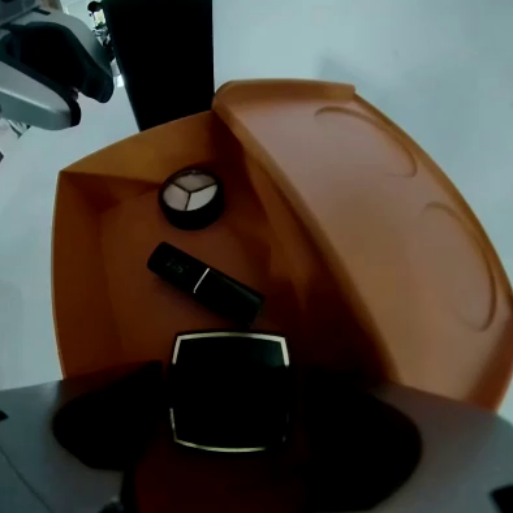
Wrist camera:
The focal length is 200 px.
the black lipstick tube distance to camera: 110 millimeters
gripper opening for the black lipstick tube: 20 millimeters
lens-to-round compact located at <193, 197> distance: 138 millimeters
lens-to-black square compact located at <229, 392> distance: 94 millimeters
